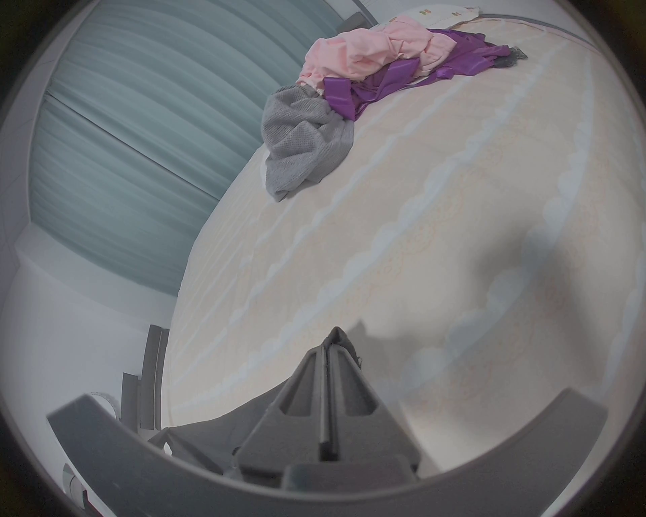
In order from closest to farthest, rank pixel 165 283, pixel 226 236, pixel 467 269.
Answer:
pixel 467 269 → pixel 226 236 → pixel 165 283

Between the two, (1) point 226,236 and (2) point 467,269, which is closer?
(2) point 467,269

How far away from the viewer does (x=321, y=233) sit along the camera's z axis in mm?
165

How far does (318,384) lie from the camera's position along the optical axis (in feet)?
0.199

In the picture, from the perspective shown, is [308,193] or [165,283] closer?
[308,193]

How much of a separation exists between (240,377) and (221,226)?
0.533m

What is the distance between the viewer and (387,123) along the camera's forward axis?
17.1cm

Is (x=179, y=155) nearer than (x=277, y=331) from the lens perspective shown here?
No

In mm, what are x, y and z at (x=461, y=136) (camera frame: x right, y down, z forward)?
(113, -100, 101)

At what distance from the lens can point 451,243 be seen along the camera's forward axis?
0.086 metres

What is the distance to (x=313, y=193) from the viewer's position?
0.679 feet

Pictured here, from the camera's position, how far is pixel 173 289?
5.824 ft

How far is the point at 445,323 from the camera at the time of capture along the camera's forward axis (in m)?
0.074

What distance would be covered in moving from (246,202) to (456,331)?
1.573ft

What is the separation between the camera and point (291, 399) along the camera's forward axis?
5.2 centimetres

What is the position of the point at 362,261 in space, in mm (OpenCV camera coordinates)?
(28, 2, 123)

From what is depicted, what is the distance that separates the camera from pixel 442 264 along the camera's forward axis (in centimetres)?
8.6

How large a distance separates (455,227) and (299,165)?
0.614 feet

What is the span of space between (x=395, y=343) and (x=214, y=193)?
1599mm

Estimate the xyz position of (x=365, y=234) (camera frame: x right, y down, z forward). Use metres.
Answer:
(0.033, -0.019, 0.130)

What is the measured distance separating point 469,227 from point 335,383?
0.107 m

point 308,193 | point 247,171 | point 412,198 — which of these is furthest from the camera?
point 247,171

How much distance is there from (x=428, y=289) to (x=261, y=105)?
4.794 ft
